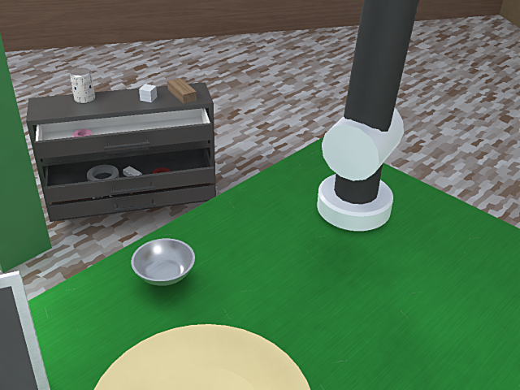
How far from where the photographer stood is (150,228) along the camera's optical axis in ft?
7.706

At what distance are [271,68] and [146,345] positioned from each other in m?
2.973

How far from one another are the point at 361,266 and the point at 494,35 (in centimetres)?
364.4

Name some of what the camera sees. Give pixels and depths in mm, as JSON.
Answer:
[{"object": "bowl", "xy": [162, 261], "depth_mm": 835}]

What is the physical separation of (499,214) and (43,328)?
2115 mm

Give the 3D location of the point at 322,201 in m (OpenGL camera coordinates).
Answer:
(0.093, -0.010, -0.907)

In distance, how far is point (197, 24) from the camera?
3.826m

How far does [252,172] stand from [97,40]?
166.0cm

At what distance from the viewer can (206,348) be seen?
2.322ft

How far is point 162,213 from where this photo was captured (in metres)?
2.427

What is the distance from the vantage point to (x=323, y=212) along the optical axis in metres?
0.912

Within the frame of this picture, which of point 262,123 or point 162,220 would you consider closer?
point 162,220

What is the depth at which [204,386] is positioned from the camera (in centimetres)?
67.4

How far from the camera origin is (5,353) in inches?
21.12

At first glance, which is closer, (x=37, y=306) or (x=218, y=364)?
(x=218, y=364)

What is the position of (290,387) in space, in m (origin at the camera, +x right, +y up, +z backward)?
(0.033, -0.209, -0.663)

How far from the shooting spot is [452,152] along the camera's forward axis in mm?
2837
